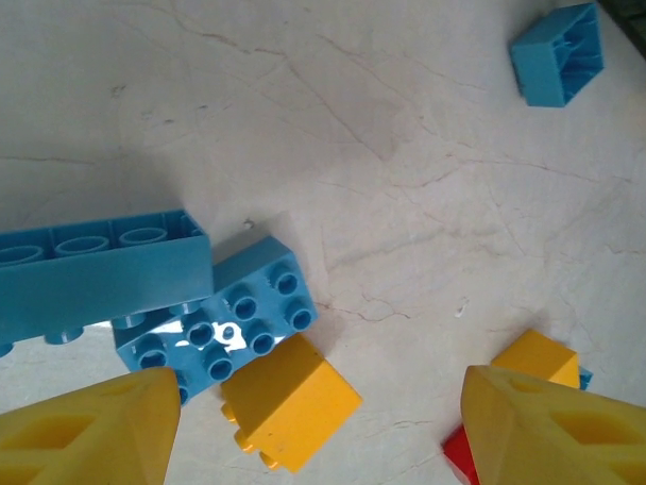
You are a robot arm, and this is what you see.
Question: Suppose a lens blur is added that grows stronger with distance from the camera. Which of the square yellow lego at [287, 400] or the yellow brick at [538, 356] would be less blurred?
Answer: the square yellow lego

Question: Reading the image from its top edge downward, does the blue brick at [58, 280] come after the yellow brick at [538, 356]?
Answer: no

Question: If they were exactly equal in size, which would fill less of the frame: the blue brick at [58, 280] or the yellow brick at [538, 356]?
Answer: the yellow brick

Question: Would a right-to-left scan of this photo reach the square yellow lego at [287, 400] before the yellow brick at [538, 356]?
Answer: no

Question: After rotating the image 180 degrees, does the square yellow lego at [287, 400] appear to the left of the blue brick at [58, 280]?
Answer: yes

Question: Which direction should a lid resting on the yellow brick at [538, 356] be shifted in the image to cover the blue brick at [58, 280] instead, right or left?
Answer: left

